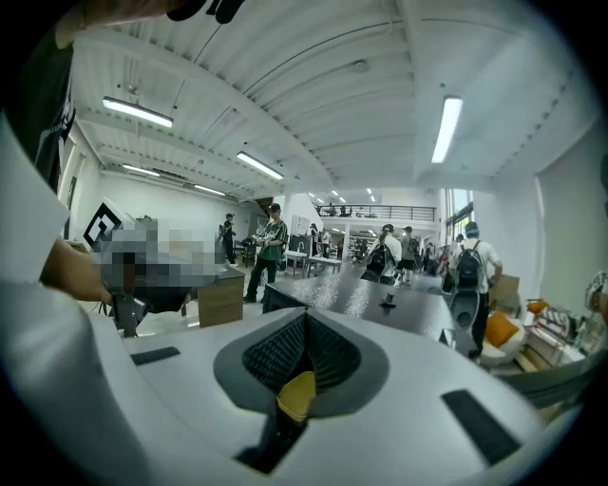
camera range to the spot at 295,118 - 165cm
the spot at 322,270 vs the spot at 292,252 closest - the spot at 322,270
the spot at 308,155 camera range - 246cm
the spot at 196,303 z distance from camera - 154cm
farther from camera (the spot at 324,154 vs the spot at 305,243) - the spot at 305,243
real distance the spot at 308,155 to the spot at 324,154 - 31cm
